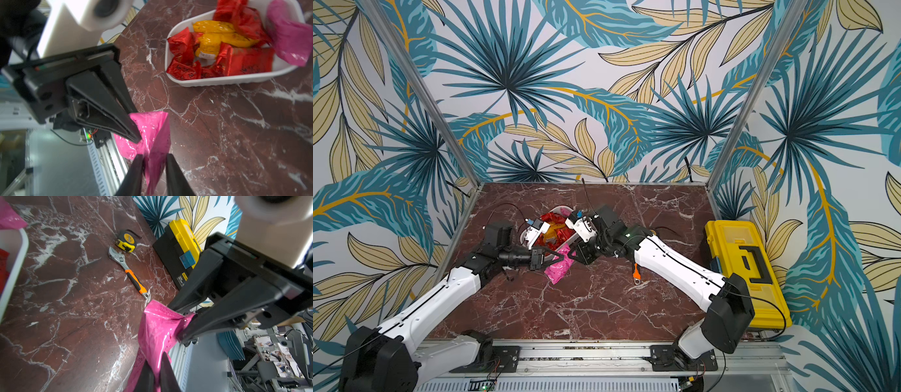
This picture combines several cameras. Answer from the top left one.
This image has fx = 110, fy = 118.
Cam view up-or-down from the gripper's centerline for the white wrist-camera housing at (88, 16) - up
Wrist camera up/down from the gripper axis toward the crinkled pink foil sachet at (152, 125) - up
end effector advance needed to reach the white wrist-camera housing at (88, 16) - 1.7 centimetres
the crinkled pink foil sachet at (152, 125) forward offset from fingertips along the gripper's axis - 1.1 centimetres
the white wrist-camera housing at (88, 16) left-right relation to gripper - left
